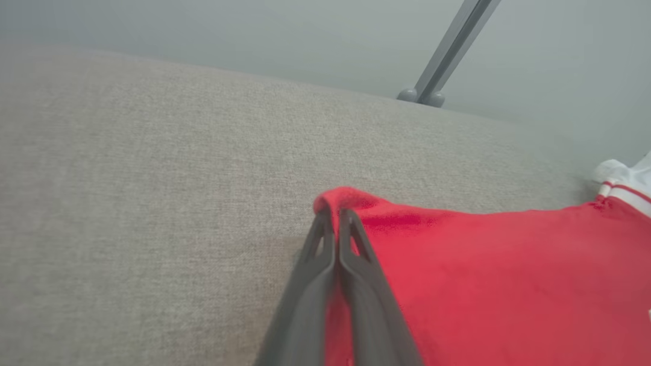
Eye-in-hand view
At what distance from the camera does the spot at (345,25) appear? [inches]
Approximately 19.0 in.
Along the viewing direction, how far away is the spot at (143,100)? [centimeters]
Looks like 18.2 cm.
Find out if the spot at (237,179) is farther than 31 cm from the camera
no
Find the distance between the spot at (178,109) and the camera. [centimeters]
The camera is 18.6 cm from the spot at (178,109).
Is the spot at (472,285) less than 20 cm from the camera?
yes
